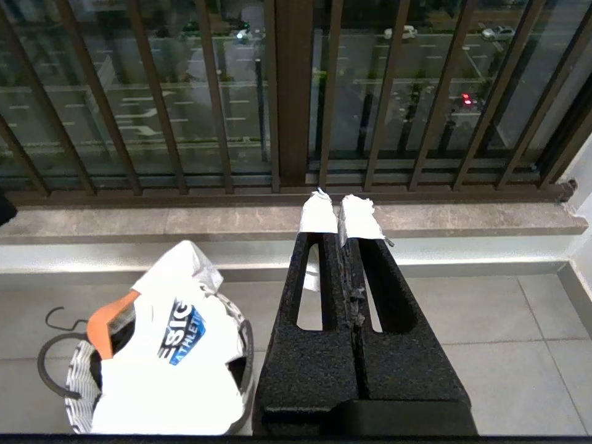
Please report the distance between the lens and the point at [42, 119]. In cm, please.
I'd say 95.4 cm.
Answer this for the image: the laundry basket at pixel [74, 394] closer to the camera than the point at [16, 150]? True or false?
True.
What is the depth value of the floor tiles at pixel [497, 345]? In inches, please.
45.3 in from the camera.
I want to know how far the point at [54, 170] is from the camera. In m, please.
Roughly 1.085 m.
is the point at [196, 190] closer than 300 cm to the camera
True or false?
True.
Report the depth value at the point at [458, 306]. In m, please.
About 1.233 m from the camera.
